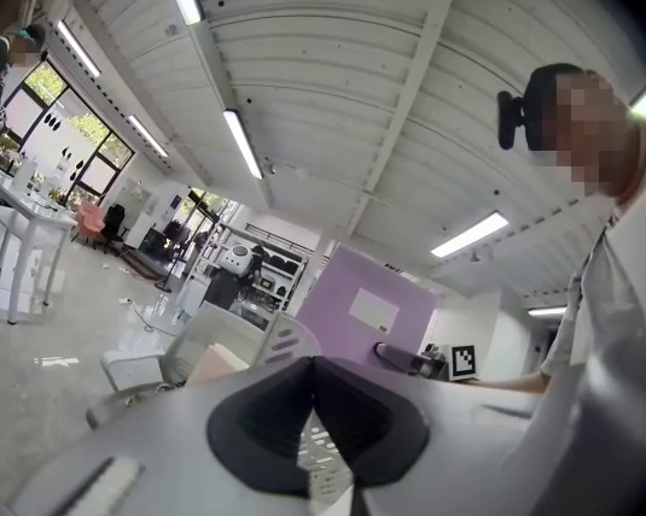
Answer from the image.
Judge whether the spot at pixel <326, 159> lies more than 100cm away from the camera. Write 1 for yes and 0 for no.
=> 1
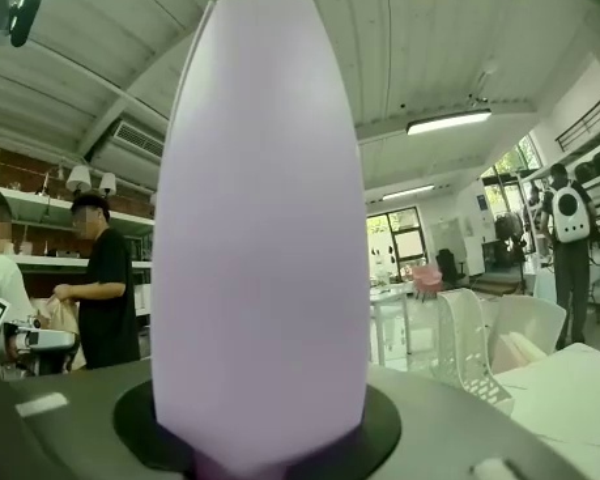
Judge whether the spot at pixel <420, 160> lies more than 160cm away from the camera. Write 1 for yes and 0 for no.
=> 1
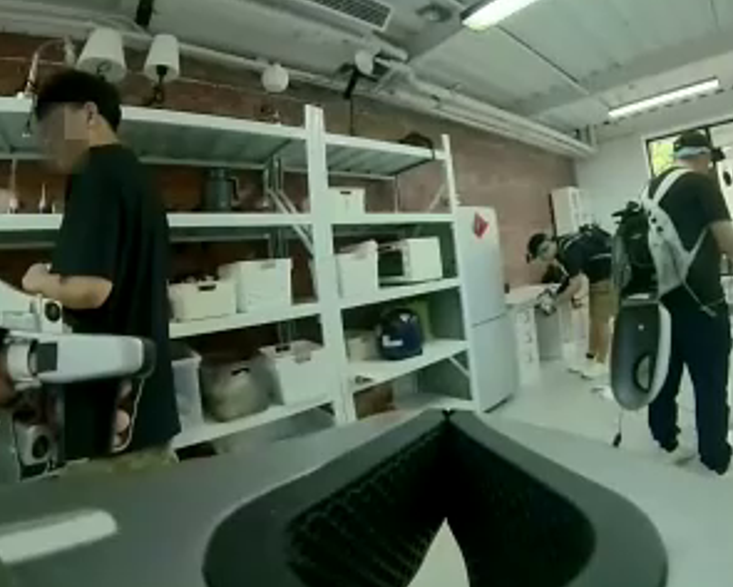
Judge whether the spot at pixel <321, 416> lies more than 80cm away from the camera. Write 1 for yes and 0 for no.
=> 1
